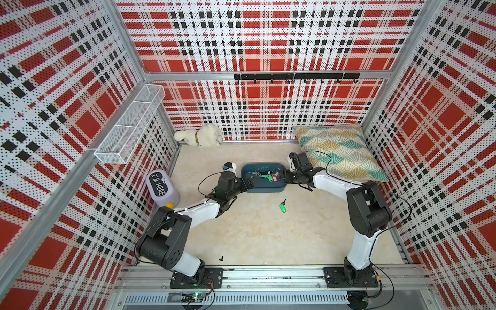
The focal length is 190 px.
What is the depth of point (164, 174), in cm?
95.5
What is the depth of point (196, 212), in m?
0.55
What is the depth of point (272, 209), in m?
0.94
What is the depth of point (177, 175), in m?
1.10
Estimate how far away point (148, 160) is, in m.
0.99
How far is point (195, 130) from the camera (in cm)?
118.4
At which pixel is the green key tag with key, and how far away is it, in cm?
(281, 205), 95.4 cm
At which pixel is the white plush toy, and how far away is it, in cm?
(208, 135), 114.1 cm
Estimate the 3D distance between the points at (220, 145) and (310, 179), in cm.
69.1
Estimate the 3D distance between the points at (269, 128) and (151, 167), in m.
0.72
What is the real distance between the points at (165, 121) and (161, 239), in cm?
83.2
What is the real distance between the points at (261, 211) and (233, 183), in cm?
28.6
